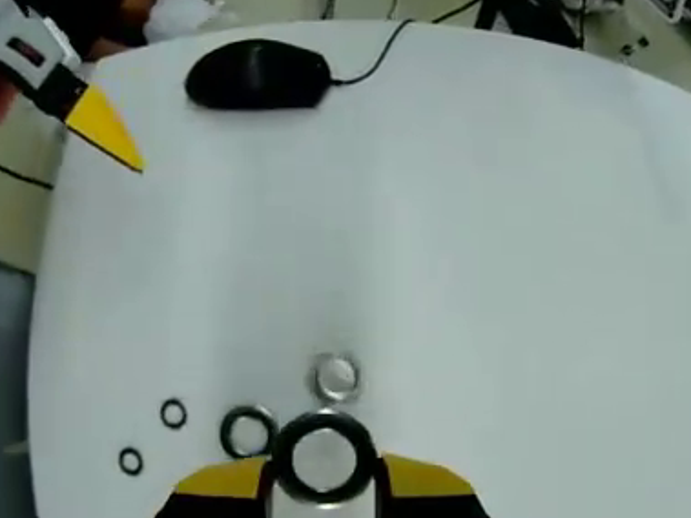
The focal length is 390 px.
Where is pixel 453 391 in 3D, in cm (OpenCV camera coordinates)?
(6.5, 7.7, 21.4)

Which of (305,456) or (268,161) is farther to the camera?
(268,161)

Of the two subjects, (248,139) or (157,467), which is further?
(248,139)

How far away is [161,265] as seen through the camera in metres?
0.234

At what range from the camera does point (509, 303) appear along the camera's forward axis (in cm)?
23.2

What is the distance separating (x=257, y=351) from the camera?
8.60 inches

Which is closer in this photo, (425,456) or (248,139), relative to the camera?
(425,456)

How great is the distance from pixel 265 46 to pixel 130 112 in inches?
5.04

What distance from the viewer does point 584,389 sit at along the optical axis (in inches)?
8.45

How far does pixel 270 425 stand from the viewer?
204 millimetres

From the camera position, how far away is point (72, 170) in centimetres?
25.8

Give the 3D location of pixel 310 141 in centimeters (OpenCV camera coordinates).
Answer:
(-2.3, -8.3, 26.5)

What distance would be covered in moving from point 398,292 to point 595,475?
0.636 ft

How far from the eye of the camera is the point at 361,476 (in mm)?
119

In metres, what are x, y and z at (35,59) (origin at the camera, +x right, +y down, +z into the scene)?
(-0.141, -0.100, 0.120)

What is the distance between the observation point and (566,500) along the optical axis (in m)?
0.191

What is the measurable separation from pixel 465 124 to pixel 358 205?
0.364 ft

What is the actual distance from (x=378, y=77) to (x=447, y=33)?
0.098 m

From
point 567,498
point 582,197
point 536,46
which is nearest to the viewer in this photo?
point 567,498

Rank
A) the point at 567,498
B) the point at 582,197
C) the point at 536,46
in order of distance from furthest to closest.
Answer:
the point at 536,46
the point at 582,197
the point at 567,498

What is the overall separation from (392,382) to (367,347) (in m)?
0.025

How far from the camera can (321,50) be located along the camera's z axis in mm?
295

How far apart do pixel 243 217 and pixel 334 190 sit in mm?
62
